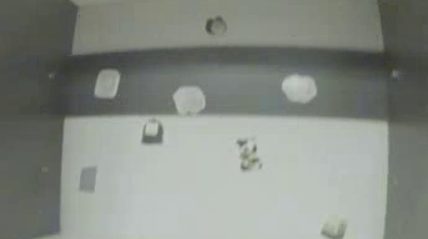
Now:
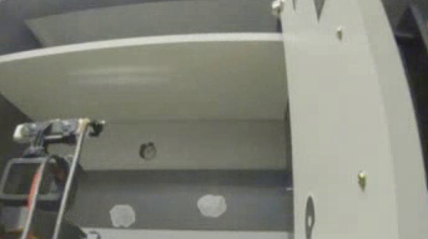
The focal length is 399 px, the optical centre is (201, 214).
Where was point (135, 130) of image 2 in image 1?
[199, 2]
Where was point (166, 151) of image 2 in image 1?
[239, 26]
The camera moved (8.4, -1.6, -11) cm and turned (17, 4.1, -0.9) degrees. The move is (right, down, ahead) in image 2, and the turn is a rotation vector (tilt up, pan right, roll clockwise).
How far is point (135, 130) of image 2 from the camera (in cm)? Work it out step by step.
Same point in image 1: (199, 2)
Lens distortion: too large to triangulate
Depth ~ 74.6 cm
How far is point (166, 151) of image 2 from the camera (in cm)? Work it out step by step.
Same point in image 1: (239, 26)
Lens distortion: too large to triangulate
Depth ~ 72.7 cm
